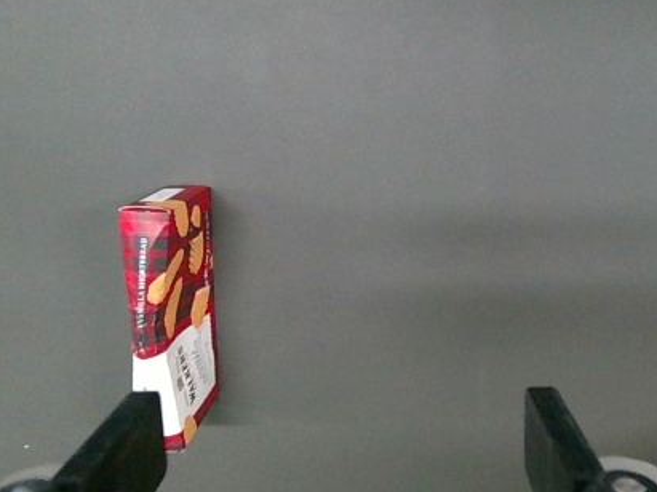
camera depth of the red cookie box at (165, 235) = 0.449 m.
